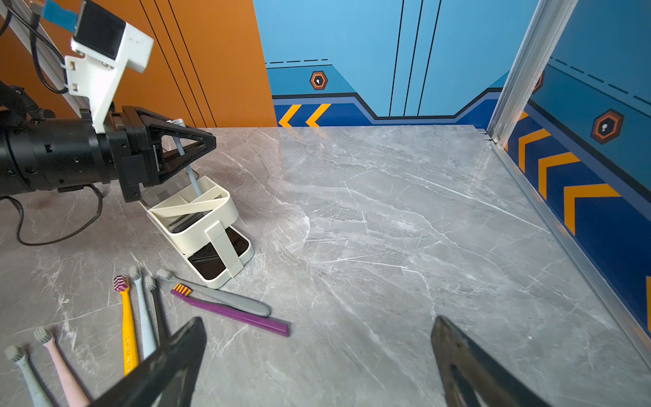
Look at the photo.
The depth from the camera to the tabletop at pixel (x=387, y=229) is 37.5 centimetres.
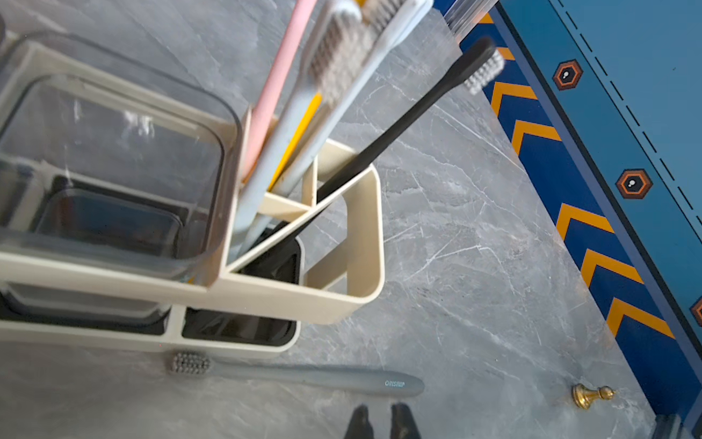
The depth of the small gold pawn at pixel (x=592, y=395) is 38.3 centimetres.
